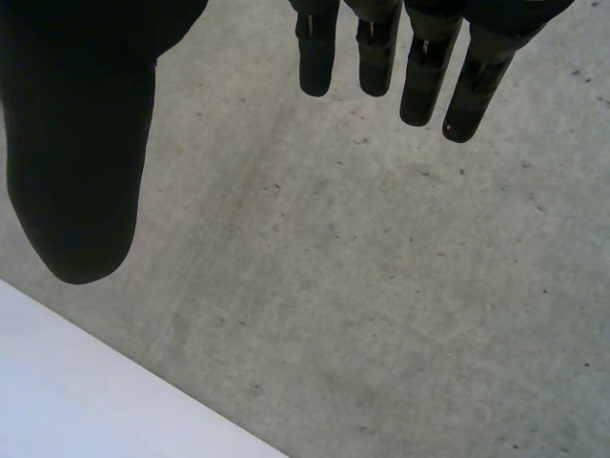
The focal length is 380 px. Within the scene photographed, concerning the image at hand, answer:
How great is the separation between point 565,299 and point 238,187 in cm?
60.9

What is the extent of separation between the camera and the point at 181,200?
0.740 meters

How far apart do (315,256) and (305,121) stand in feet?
0.842

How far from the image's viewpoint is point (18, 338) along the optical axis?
0.613 meters

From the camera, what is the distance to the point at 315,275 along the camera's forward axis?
27.21 inches

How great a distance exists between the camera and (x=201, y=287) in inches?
28.31

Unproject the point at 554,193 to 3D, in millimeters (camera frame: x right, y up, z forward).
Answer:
(438, 57, 645)

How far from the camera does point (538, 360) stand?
0.627 m

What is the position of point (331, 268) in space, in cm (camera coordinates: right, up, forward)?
(5.4, -7.8, 68.8)

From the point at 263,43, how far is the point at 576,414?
0.865 meters

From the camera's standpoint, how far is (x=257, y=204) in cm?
71.8

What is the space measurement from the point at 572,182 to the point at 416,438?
0.517 meters

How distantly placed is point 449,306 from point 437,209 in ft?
0.564

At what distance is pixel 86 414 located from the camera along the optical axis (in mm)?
527

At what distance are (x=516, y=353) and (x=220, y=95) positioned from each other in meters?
0.718

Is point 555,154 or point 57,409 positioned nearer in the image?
point 57,409

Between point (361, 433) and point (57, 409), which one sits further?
point (361, 433)

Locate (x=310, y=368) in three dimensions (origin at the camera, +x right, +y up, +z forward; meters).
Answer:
(0.016, -0.258, 0.678)

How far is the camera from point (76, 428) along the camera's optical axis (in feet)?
1.621

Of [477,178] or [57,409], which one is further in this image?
[477,178]

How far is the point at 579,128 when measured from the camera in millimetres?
649
